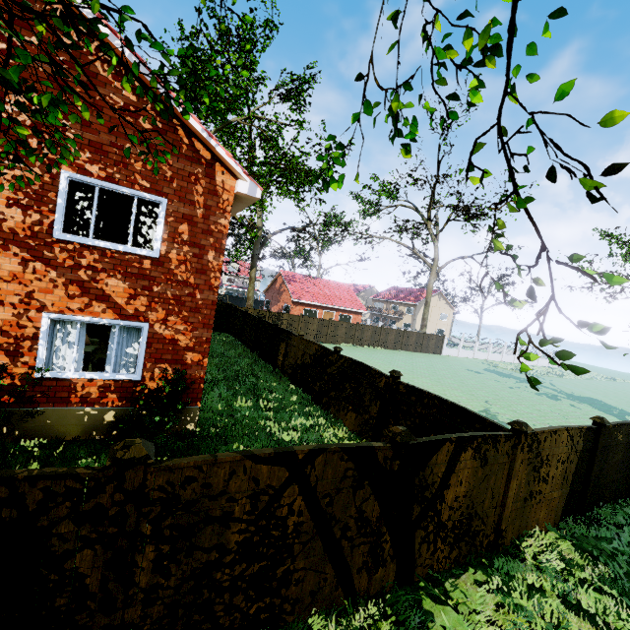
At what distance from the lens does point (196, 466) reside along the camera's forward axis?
10.4 feet

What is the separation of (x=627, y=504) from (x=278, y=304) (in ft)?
114

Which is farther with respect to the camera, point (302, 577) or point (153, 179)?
point (153, 179)

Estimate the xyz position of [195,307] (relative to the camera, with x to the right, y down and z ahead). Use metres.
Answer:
(-3.08, -0.19, 8.10)

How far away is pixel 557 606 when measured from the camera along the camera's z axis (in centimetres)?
504

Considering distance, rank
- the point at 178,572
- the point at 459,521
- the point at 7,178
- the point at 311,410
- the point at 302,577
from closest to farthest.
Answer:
the point at 178,572, the point at 302,577, the point at 459,521, the point at 7,178, the point at 311,410

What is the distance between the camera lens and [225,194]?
26.6ft

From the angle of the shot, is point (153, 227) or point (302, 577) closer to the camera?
point (302, 577)

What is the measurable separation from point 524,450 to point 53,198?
1072 cm

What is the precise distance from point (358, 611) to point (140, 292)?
24.0 ft

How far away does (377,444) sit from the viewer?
431 centimetres

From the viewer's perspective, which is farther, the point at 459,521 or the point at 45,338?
the point at 45,338

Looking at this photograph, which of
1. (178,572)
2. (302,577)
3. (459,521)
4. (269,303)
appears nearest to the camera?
(178,572)

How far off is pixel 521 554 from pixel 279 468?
5.53 metres

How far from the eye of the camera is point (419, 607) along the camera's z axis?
14.8ft

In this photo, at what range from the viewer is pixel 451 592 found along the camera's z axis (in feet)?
16.0

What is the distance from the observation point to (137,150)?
7.11 m

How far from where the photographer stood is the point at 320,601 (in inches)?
164

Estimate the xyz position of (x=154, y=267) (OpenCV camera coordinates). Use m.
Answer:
(-3.86, -1.15, 7.55)

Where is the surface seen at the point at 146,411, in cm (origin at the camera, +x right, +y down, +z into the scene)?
(-395, 227, 738)

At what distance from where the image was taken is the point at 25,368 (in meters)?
6.68

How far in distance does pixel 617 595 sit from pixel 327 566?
531 centimetres

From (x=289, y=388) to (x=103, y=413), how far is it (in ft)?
24.0
